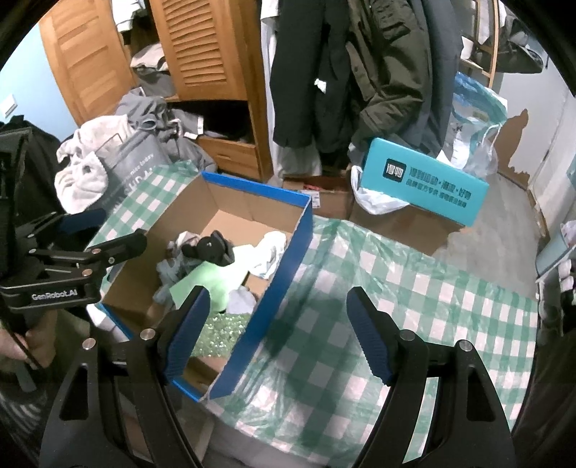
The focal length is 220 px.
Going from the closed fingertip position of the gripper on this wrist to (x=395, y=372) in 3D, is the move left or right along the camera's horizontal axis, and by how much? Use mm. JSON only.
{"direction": "right", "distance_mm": 39}

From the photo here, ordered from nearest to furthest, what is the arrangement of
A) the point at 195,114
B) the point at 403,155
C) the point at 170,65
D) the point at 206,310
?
the point at 206,310 < the point at 403,155 < the point at 170,65 < the point at 195,114

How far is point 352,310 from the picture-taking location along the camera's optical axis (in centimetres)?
10.5

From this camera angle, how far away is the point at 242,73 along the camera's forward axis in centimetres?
57.5

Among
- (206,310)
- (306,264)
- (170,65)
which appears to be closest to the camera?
(206,310)

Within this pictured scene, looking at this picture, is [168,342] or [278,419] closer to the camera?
[168,342]

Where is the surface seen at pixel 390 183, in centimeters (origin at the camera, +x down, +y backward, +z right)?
(-12.1, -48.6, 27.2)

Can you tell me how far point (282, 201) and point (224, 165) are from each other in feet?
2.512

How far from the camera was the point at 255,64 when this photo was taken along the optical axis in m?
0.591

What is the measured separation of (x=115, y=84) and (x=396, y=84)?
1.232m

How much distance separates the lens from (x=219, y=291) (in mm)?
323

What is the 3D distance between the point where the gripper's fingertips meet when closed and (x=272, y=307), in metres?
0.172

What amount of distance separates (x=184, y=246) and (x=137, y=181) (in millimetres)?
405

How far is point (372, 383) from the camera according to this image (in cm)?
25.8

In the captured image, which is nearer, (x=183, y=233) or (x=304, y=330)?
(x=304, y=330)

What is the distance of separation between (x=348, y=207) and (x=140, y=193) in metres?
0.675

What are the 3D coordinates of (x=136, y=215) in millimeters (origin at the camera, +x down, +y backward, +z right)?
(-46, -502, -378)

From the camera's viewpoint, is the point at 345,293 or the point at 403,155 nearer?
the point at 345,293

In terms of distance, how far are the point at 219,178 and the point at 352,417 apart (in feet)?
1.472

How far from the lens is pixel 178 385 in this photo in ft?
0.584

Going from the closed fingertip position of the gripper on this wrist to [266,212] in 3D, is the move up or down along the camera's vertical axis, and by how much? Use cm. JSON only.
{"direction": "up", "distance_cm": 7.3}

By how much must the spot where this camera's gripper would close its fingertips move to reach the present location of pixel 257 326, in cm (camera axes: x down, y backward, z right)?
(7.8, -12.7, -2.7)

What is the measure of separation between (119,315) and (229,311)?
19.0 centimetres

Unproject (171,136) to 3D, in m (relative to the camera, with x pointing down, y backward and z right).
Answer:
(-0.451, -0.881, -0.502)

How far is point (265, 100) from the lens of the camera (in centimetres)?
72.1

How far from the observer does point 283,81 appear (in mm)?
485

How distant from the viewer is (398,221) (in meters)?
0.574
